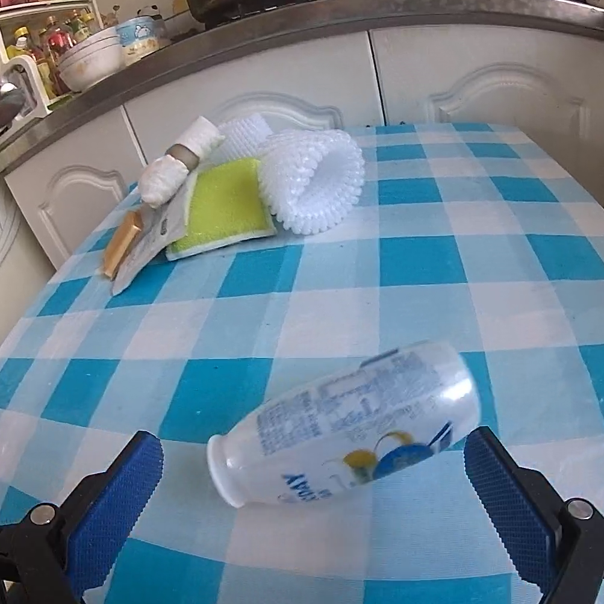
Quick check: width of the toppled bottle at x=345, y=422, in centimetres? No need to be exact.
4cm or so.

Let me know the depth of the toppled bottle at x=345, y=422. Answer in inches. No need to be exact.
I'd say 5in.

